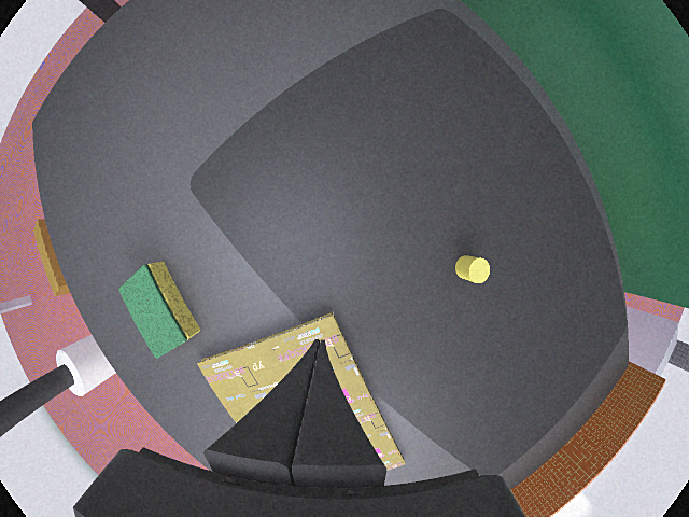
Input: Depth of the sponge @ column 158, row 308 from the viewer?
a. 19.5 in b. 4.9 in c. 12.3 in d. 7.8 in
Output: d
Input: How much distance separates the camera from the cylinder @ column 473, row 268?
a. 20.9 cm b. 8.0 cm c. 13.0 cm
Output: a
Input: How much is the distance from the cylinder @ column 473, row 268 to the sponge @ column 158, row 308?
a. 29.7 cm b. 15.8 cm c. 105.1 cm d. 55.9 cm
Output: a
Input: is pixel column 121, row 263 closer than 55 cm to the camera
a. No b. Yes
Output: b
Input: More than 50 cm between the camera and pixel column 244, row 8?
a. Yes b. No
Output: b
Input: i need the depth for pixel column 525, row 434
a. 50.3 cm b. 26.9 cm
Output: b
